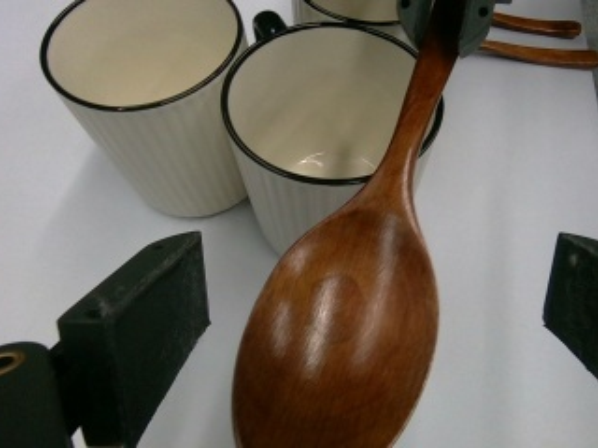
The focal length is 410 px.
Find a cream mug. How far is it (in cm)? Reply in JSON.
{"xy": [318, 122], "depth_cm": 23.0}
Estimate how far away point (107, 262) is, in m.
0.23
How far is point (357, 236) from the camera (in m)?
0.10
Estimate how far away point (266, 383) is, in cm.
8.7
